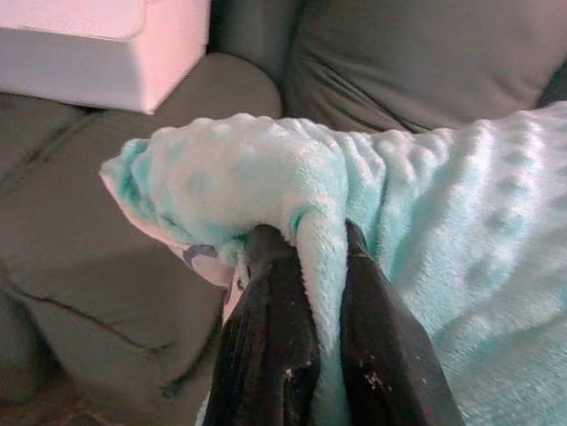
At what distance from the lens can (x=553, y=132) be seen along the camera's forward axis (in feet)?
0.516

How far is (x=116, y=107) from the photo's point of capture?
49.0 cm

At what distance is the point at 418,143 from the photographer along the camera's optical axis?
0.146 meters

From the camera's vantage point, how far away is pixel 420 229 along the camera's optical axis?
111 millimetres

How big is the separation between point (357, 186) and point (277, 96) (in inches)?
27.23

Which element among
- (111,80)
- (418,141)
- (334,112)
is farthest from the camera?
(334,112)

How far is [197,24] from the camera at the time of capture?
2.143 feet

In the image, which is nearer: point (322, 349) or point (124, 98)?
point (322, 349)

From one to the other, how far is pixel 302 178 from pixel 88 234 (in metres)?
0.340

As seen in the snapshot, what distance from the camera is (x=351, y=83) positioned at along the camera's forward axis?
27.69 inches

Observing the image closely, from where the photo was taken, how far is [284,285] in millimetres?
67

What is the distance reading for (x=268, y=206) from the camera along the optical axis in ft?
0.297

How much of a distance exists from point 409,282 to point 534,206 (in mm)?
59

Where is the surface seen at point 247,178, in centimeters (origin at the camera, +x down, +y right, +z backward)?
(-0.9, -0.9, -9.9)

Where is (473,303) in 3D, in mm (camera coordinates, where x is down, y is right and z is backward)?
(22, 47, -93)

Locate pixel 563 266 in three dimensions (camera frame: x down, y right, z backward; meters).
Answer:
(0.014, 0.073, -0.098)

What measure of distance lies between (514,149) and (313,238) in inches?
4.60

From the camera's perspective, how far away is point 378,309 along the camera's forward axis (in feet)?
0.208

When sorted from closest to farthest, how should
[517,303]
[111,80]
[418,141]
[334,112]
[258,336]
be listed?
[258,336]
[517,303]
[418,141]
[111,80]
[334,112]

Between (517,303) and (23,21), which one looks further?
(23,21)

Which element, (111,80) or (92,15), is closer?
(92,15)

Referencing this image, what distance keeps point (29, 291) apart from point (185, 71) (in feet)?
1.412
